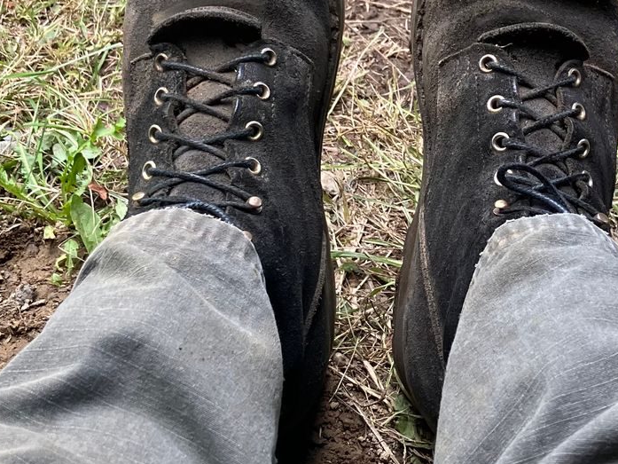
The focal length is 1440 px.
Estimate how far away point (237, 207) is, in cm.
66.0
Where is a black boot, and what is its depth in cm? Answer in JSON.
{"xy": [242, 82], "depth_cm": 70.7}
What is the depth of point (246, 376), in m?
0.585
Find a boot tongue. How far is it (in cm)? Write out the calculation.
Pixel: (208, 55)
Endpoints: (199, 200), (219, 8)
Span in pixels = √((219 - 199)² + (200 - 8)²) = 193 px
Actual span ≈ 9.7 cm
Depth = focal length · actual span / span in pixels = 1440 · 9.7 / 193 = 72.4 cm
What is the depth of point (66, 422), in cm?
53.3
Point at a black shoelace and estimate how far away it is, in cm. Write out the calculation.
Pixel: (213, 143)
Endpoints: (193, 207), (225, 62)
Span in pixels = √((225 - 193)² + (207 - 62)²) = 148 px
Actual span ≈ 7.1 cm
Depth = focal length · actual span / span in pixels = 1440 · 7.1 / 148 = 69.1 cm
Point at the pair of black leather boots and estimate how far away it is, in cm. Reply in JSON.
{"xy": [282, 64], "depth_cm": 72.2}
